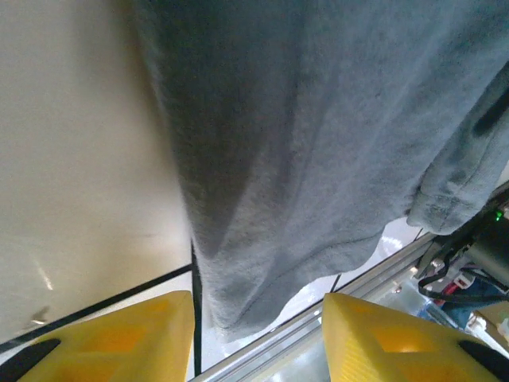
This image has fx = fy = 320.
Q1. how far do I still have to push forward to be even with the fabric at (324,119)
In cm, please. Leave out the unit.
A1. 1.8

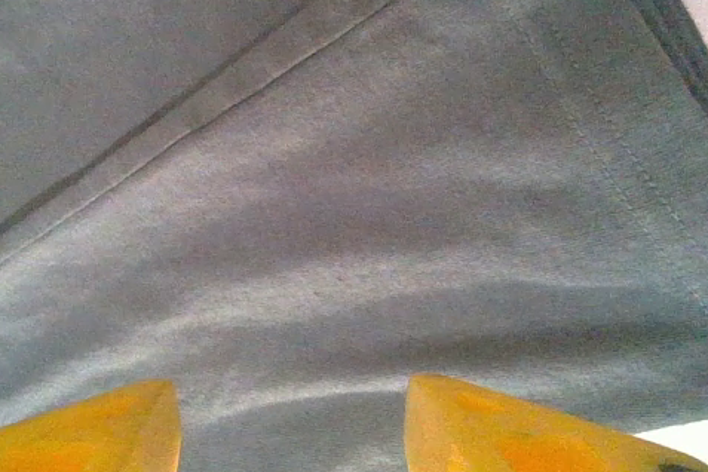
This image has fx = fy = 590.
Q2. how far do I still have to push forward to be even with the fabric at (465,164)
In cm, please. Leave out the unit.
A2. 6.9

